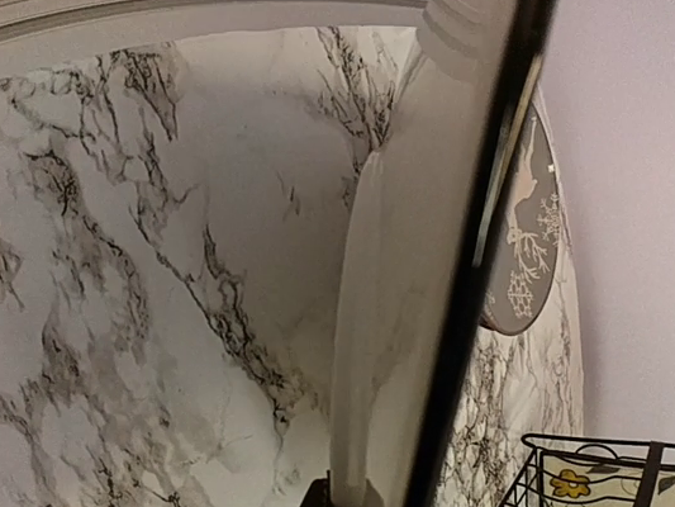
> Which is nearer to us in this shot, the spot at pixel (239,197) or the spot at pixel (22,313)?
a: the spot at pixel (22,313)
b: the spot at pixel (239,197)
a
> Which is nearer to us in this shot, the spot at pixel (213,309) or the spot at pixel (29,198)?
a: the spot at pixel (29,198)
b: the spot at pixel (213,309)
a
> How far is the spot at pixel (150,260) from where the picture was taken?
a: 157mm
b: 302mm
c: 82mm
a
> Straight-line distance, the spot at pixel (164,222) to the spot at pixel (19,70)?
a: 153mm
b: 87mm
b
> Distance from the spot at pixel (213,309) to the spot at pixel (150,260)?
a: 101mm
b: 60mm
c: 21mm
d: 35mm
d
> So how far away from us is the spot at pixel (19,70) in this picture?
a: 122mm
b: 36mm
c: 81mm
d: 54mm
a
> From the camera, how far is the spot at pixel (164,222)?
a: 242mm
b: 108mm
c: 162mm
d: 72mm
c
